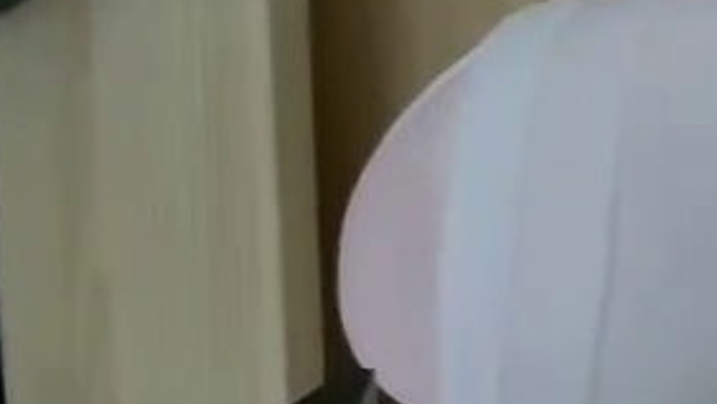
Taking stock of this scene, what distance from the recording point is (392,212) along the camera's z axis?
195 millimetres

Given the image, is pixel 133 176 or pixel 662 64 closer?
pixel 662 64

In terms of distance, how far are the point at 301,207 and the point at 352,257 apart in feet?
0.058

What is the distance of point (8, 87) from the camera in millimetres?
339

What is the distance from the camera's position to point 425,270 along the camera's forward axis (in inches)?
7.33

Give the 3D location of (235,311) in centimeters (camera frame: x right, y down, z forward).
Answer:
(-3.2, 3.0, 22.6)

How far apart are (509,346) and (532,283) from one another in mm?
13

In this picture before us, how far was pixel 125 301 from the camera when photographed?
276 mm

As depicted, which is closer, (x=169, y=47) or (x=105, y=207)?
(x=169, y=47)

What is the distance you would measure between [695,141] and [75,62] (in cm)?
23.1

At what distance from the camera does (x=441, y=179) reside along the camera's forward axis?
182 millimetres

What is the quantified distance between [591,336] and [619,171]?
0.026 m

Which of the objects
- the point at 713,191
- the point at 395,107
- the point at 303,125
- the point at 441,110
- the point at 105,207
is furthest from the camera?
the point at 105,207

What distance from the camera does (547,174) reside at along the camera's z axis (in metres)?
0.132

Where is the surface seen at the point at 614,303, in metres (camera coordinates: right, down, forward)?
(0.039, 0.015, 0.120)

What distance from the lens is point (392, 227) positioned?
0.195 m

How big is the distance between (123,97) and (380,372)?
125mm

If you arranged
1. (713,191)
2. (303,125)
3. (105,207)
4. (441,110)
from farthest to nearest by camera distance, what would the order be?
1. (105,207)
2. (303,125)
3. (441,110)
4. (713,191)

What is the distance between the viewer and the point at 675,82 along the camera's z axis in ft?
0.369

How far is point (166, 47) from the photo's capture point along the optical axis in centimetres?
24.4

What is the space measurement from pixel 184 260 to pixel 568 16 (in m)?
0.144

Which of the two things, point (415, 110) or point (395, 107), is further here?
point (395, 107)

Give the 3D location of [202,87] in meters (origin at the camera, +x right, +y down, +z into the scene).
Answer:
(-0.040, -0.030, 0.230)
